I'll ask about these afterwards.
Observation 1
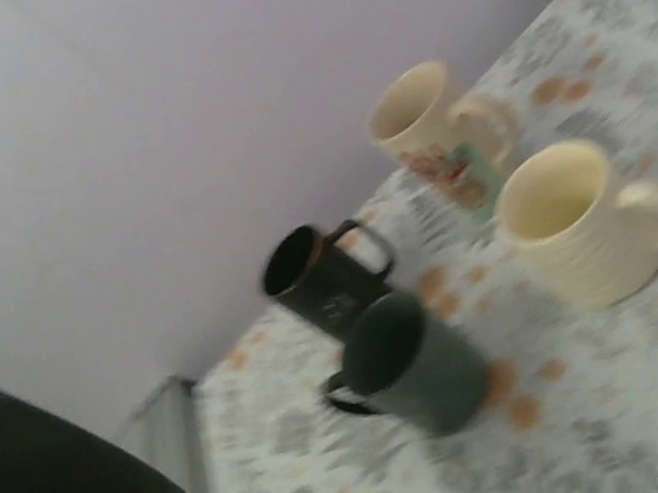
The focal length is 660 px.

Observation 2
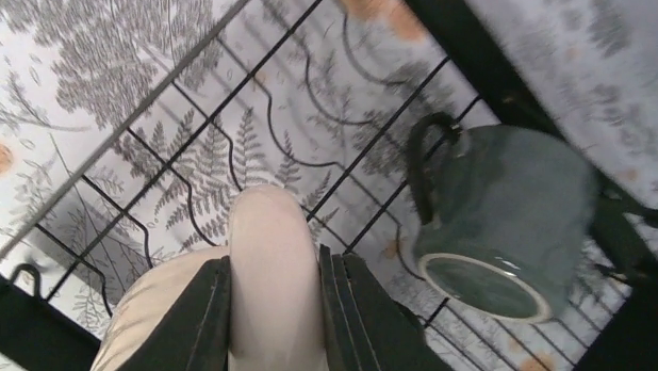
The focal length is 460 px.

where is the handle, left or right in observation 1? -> right
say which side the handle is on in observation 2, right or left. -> right
